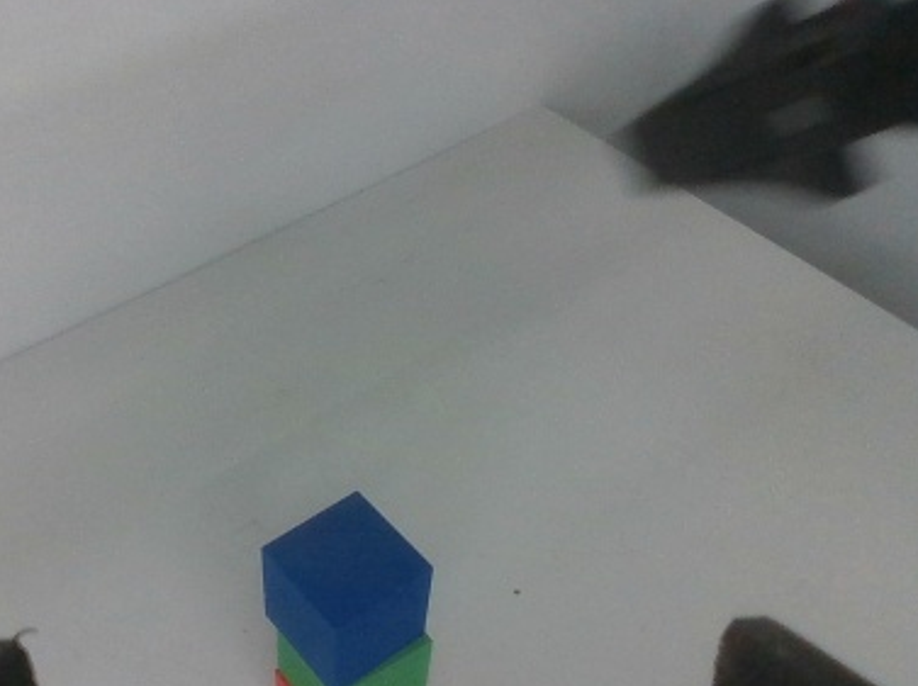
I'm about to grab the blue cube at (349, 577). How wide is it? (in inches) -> 2.5
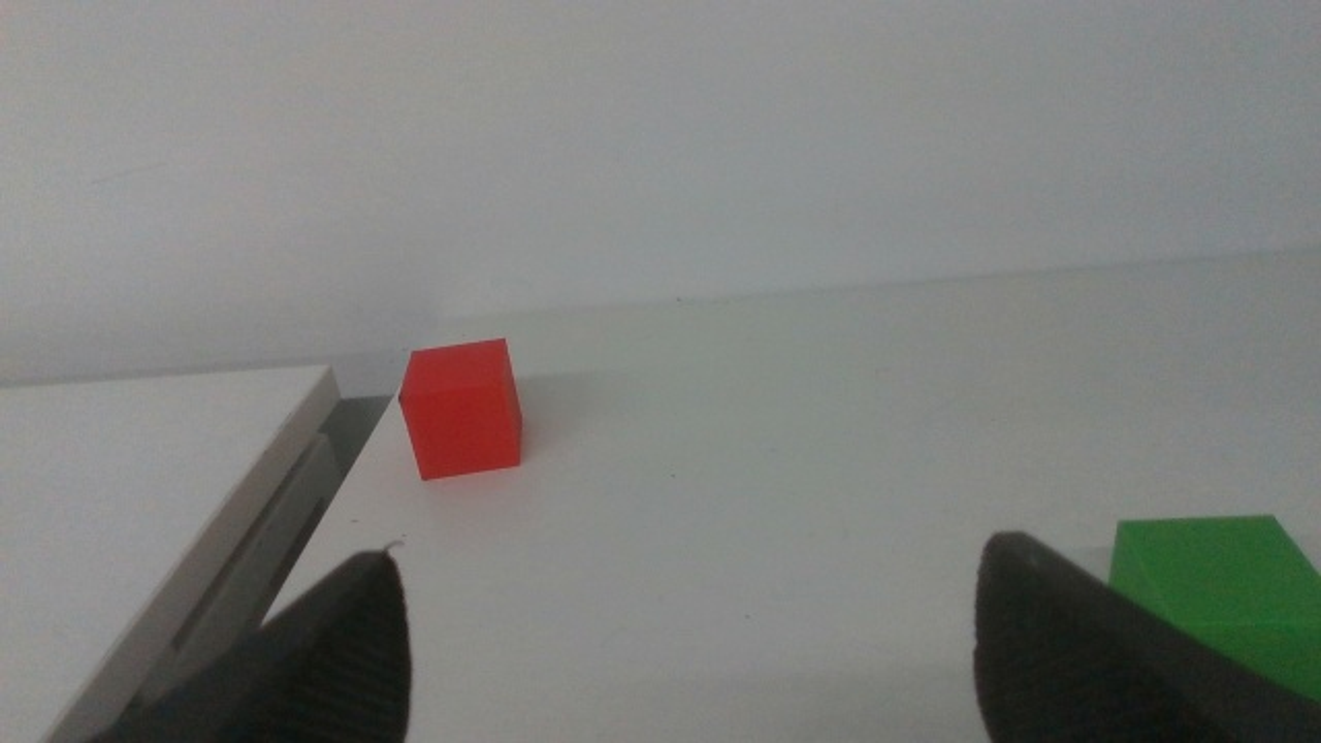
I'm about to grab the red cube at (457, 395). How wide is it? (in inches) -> 2.2
